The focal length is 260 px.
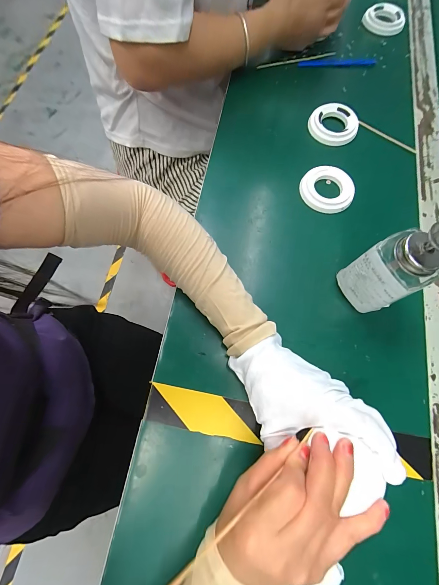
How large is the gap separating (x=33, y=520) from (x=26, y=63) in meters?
2.361

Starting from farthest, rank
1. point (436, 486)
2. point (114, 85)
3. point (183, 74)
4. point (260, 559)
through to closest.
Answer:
point (114, 85) → point (183, 74) → point (436, 486) → point (260, 559)

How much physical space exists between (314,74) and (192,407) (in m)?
0.576

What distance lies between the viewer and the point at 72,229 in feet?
0.695

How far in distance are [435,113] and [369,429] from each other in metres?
0.506

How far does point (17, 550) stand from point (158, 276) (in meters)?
1.056

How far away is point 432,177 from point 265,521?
472 mm

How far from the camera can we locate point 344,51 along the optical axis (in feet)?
1.499

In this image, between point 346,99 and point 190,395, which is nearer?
point 190,395

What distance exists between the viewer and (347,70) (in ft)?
1.489

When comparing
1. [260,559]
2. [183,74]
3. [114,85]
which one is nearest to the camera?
[260,559]

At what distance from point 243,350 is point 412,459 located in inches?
8.23

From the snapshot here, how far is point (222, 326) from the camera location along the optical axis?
0.852 ft

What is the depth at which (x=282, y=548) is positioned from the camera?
15.9 centimetres

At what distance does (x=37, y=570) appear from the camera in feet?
3.194

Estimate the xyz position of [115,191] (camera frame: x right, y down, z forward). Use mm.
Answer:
(-96, -93, 238)

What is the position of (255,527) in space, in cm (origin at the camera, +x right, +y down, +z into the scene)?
(2.3, 14.9, 16.5)

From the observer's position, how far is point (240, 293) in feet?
0.874

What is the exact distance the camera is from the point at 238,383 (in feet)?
0.930

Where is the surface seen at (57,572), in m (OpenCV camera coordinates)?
(-0.614, 1.058, 0.977)

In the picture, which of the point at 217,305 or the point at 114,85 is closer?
the point at 217,305

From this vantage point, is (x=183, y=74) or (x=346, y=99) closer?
(x=183, y=74)

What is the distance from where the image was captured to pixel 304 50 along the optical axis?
449 millimetres
